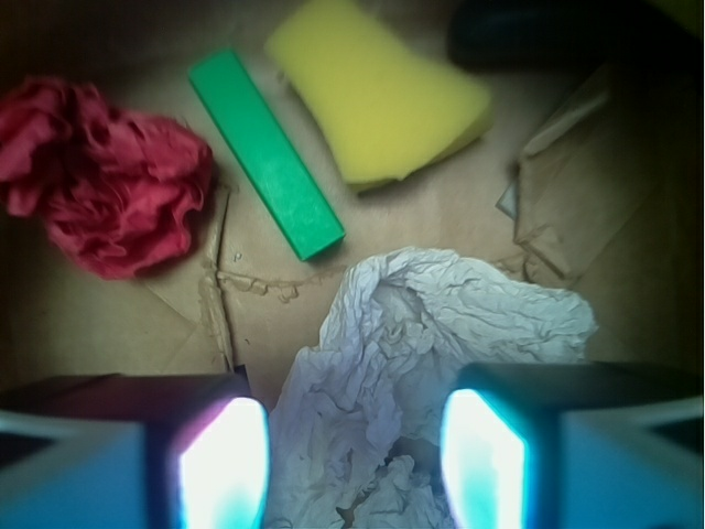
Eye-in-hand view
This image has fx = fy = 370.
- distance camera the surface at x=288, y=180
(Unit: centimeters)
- 9.8cm
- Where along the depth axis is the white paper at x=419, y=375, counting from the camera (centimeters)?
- 10.6cm
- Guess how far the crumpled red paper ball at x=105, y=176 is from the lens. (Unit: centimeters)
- 9.7cm
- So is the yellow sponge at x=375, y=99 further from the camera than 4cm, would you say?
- yep
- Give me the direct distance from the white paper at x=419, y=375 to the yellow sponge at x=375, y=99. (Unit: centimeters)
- 7.9cm
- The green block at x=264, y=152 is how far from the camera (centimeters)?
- 9.8cm
